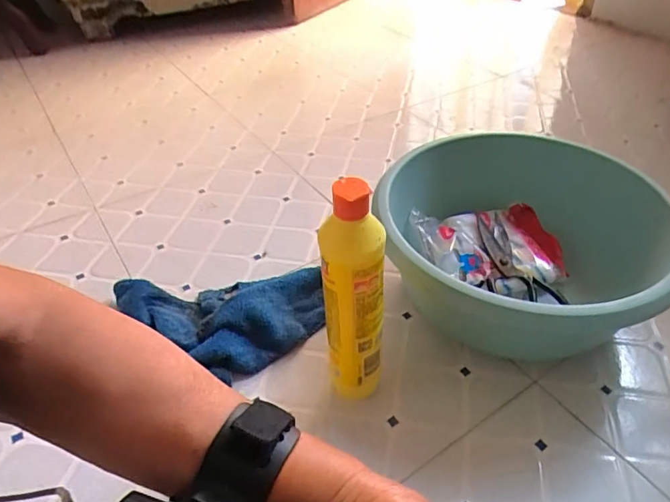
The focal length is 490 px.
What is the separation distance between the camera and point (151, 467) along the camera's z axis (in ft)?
0.815

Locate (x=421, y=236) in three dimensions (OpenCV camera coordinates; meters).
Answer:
(0.109, -0.018, 0.615)

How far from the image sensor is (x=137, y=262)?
700 millimetres

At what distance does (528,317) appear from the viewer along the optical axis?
16.56 inches

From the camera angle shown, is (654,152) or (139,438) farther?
(654,152)

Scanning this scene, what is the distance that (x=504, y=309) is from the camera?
42.1 centimetres

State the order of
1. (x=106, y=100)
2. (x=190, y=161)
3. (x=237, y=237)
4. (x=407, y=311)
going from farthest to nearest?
(x=106, y=100) → (x=190, y=161) → (x=237, y=237) → (x=407, y=311)

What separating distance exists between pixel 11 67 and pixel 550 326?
1330 millimetres

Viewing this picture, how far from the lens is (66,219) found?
0.771 metres

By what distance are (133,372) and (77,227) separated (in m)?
0.579

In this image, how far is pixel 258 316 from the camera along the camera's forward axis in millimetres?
552

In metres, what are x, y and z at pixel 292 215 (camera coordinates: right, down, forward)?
(-0.062, -0.054, 0.755)

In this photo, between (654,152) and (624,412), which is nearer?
(624,412)

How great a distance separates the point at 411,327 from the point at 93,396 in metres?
0.392

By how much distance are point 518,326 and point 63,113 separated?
3.335 feet

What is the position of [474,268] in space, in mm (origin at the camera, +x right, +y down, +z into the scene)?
(171, 22, 593)

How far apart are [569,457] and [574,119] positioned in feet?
2.477

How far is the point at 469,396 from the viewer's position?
502mm

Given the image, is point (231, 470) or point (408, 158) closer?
point (231, 470)

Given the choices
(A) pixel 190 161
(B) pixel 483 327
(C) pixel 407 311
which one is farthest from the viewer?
(A) pixel 190 161

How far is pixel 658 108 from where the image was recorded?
0.983 meters

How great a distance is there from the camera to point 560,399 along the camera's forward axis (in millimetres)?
496

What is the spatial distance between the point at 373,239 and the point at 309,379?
0.241 m
